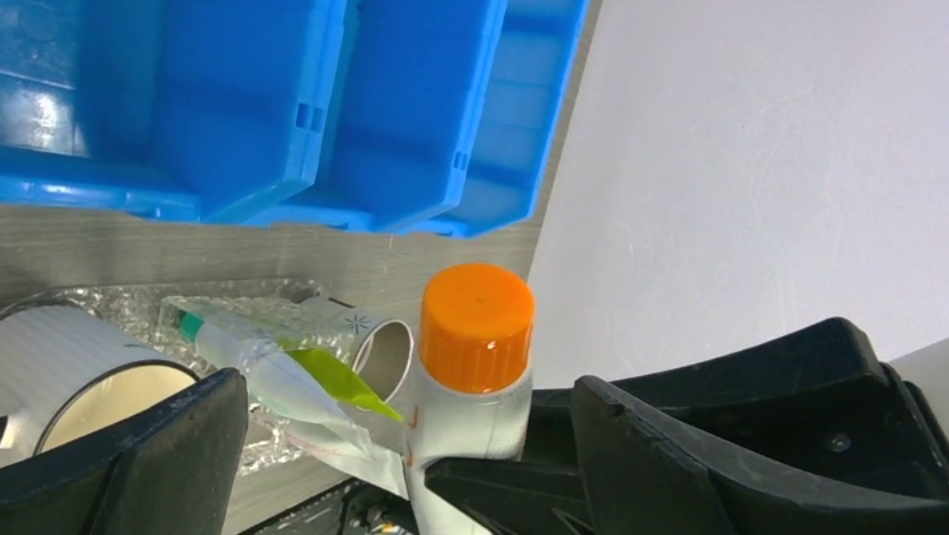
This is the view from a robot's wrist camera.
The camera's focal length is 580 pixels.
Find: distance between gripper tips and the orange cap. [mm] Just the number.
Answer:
31
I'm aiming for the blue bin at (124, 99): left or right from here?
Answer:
left
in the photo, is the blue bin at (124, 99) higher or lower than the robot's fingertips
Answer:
higher
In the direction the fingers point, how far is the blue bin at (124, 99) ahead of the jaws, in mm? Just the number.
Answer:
205
